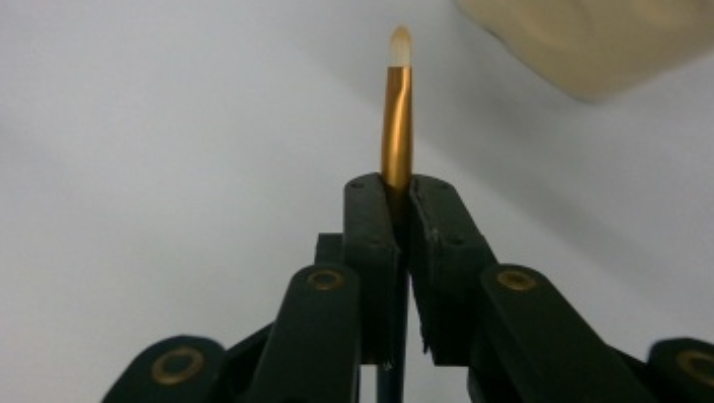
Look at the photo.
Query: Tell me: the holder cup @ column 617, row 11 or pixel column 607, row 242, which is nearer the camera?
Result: The holder cup @ column 617, row 11.
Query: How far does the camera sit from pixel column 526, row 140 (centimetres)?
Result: 16.9 centimetres.
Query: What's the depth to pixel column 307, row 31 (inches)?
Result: 6.9 inches.
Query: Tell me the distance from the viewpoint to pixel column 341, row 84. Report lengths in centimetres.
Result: 17.5 centimetres.
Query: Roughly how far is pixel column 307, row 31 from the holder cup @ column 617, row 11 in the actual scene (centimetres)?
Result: 11.1 centimetres.
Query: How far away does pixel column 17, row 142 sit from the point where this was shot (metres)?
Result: 0.184 metres.
